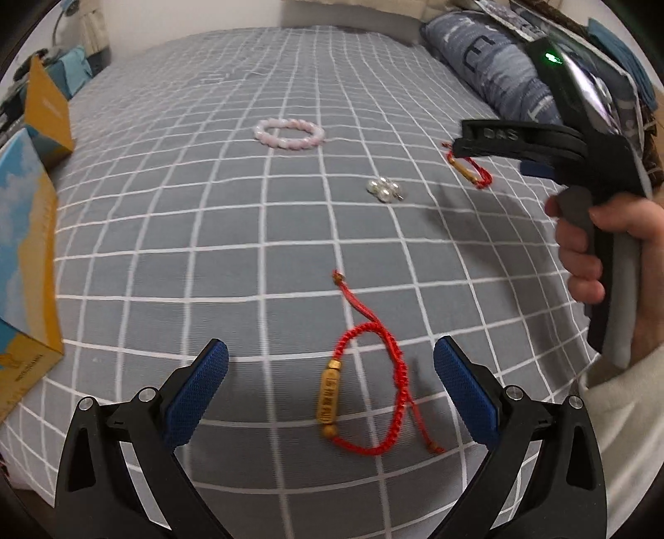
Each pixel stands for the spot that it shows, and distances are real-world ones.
Question: For the log: distance between the spot at (393, 277) and the spot at (378, 238)?
Answer: ~3 cm.

Question: Am I right that the spot at (323, 351) is closer to the camera than the spot at (320, 66), or not?
Answer: Yes.

Question: Work out which of the spot at (250, 133) and the spot at (434, 267) is closer to the camera.
Answer: The spot at (434, 267).

Question: At what distance from the camera does the spot at (378, 238) appear?
Answer: ~18 cm.

Question: What is the depth value of the spot at (393, 277)?
Answer: ~17 cm.

Question: What's the distance to the spot at (519, 314) from the camera position?
Answer: ~17 cm.

Question: Please compute the straight-line distance between the spot at (320, 66) and the spot at (323, 351).
Answer: ~64 cm.

